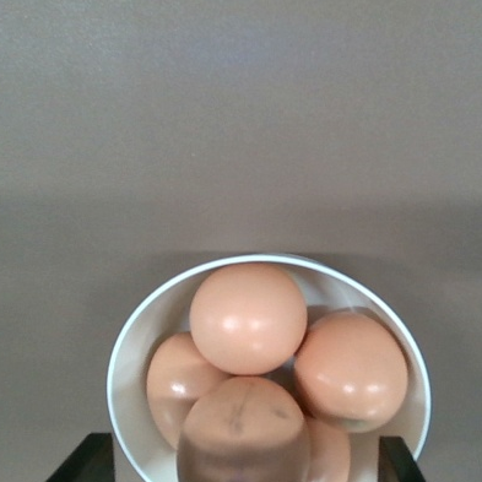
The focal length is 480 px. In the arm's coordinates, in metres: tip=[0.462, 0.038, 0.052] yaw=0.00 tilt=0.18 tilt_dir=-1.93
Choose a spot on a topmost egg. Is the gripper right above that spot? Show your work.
Topmost egg: at (244, 464)
Spot straight below the gripper: (250, 448)
Error right in the image ≈ 0.001 m
Error up in the image ≈ 0.011 m (measured in the arm's xy plane; from this camera angle, the point appears below the landing spot)
Image right, in the arm's axes = (cos(yaw), sin(yaw)) = (cos(0.00), sin(0.00)) = (1.000, 0.000)
Image up, in the arm's axes = (-sin(yaw), cos(yaw)) = (0.000, 1.000)
Move = error right × image right + error up × image up = 0.001 × (1.000, 0.000) + 0.011 × (0.000, 1.000) = (0.001, 0.011) m
Goal = tip + move = (0.462, 0.038) + (0.001, 0.011) = (0.463, 0.049) m
Distance to move = √(0.001² + 0.011²) = 0.011 m
Lined up (within 0.02 m)? 0.011 < 0.02, so yes
